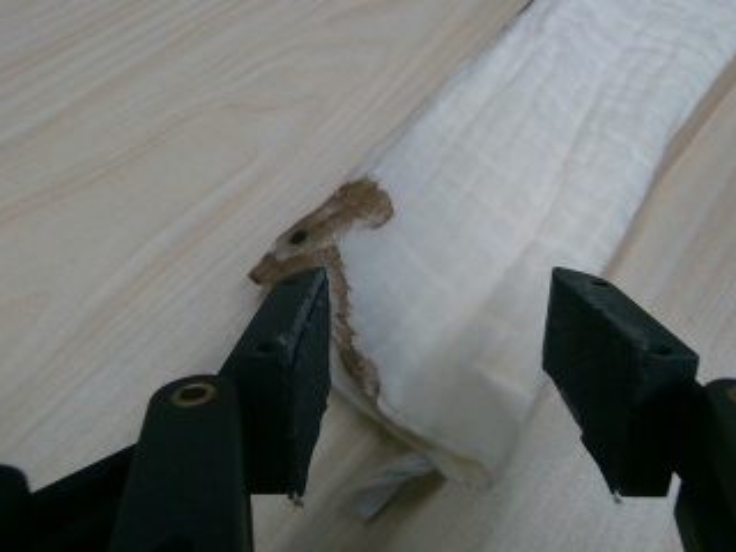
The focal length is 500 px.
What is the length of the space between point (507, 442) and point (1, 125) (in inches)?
7.22

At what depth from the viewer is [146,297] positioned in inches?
5.62

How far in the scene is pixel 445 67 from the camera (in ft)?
0.602

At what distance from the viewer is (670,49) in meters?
0.184

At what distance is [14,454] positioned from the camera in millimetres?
125

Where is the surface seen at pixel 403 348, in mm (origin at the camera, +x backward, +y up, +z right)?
(-121, -17, 9)

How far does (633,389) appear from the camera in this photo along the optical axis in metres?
0.069

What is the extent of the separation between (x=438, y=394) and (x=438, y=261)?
0.126 feet

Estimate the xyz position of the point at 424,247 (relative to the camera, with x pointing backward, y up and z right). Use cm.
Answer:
(-13.9, 0.8, 1.6)

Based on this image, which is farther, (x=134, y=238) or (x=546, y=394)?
(x=134, y=238)

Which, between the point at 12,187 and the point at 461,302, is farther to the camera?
the point at 12,187

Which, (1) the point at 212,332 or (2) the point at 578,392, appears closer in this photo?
(2) the point at 578,392

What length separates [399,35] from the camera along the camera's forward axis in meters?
0.190

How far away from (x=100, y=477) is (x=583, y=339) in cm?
7.4

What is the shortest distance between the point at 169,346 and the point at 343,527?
6.6cm

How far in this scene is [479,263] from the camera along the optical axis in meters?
0.137

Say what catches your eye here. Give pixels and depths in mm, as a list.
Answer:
- cloth [504,205]: 149 mm

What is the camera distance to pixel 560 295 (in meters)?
0.093
